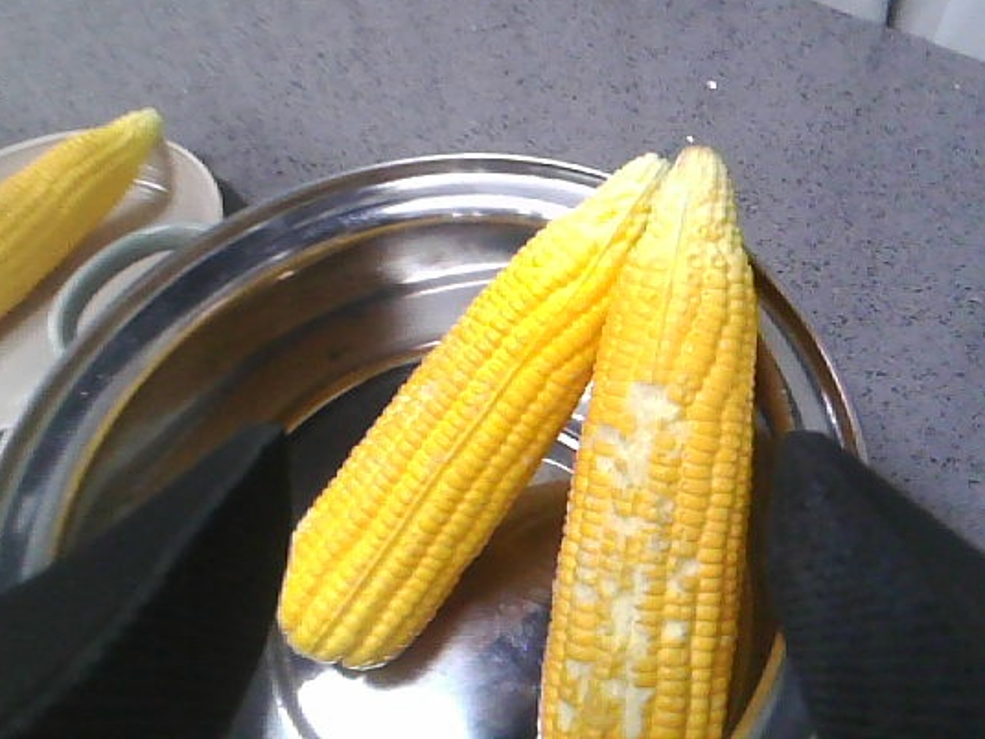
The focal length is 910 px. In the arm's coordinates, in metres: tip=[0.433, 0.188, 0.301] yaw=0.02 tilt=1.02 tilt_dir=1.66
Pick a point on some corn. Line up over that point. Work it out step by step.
Corn: pixel (637, 664)
Going straight down, the gripper lands at: (583, 729)
Error right in the image ≈ 0.014 m
Error up in the image ≈ 0.014 m
Image right, in the arm's axes = (cos(yaw), sin(yaw)) = (cos(0.02), sin(0.02)) = (1.000, 0.020)
Image up, in the arm's axes = (-sin(yaw), cos(yaw)) = (-0.020, 1.000)
Move = error right × image right + error up × image up = 0.014 × (1.000, 0.020) + 0.014 × (-0.020, 1.000) = (0.014, 0.014) m
New position = tip + move = (0.433, 0.188) + (0.014, 0.014) = (0.447, 0.202) m
Length of the move = √(0.014² + 0.014²) = 0.01980 m
Lined up before the move (within 0.02 m)? 0.01980 < 0.02, so yes
